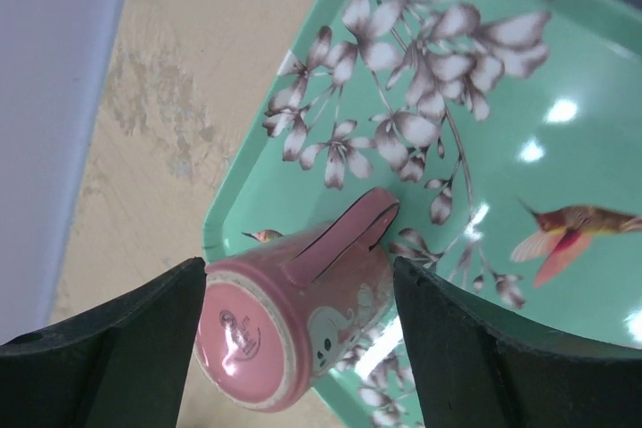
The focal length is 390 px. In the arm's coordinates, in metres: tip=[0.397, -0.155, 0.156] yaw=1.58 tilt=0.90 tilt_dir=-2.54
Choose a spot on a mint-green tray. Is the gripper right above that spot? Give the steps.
Mint-green tray: at (544, 149)
Going straight down, the gripper lands at: (415, 240)
Offset right in the picture ≈ 0.071 m
Offset up in the picture ≈ 0.057 m
Picture right, in the arm's axes = (cos(yaw), sin(yaw)) = (cos(1.58), sin(1.58)) = (-0.009, 1.000)
Picture up, in the arm's axes = (-sin(yaw), cos(yaw)) = (-1.000, -0.009)
Move = offset right × picture right + offset up × picture up = 0.071 × (-0.009, 1.000) + 0.057 × (-1.000, -0.009) = (-0.058, 0.070) m
New position = tip + move = (0.397, -0.155) + (-0.058, 0.070) = (0.339, -0.085) m
Length of the move = √((-0.058)² + 0.070²) = 0.091 m
Lined up (within 0.02 m)? 0.091 ≥ 0.02, so no
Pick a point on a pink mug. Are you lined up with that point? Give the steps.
Pink mug: at (300, 293)
Going straight down, the gripper lands at: (415, 240)
Offset right in the picture ≈ -0.022 m
Offset up in the picture ≈ -0.015 m
Picture right, in the arm's axes = (cos(yaw), sin(yaw)) = (cos(1.58), sin(1.58)) = (-0.009, 1.000)
Picture up, in the arm's axes = (-sin(yaw), cos(yaw)) = (-1.000, -0.009)
Move = offset right × picture right + offset up × picture up = -0.022 × (-0.009, 1.000) + (-0.015) × (-1.000, -0.009) = (0.015, -0.022) m
New position = tip + move = (0.397, -0.155) + (0.015, -0.022) = (0.412, -0.177) m
Length of the move = √(0.015² + (-0.022)²) = 0.027 m
Lined up (within 0.02 m)? 0.027 ≥ 0.02, so no
